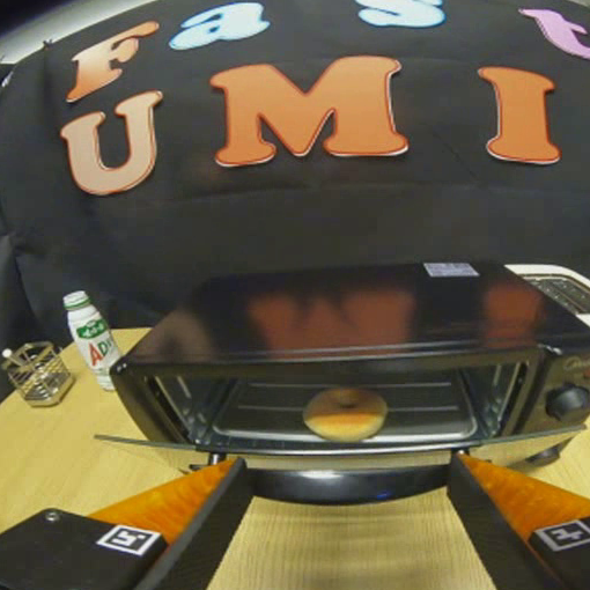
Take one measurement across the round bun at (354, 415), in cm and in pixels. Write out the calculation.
Physical span ≈ 7.3 cm
Endpoints: (305, 410), (385, 419)
Apparent span = √((385 - 305)² + (419 - 410)²) = 81 px
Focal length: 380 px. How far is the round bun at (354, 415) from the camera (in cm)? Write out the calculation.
Depth = focal length × physical span / apparent span = 380 × 7.3 / 81 = 34.2 cm
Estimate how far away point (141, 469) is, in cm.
37.6
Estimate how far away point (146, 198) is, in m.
0.719
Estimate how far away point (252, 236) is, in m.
0.763
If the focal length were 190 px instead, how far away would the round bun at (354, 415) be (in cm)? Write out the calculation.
Depth = focal length × physical span / apparent span = 190 × 7.3 / 81 = 17.1 cm
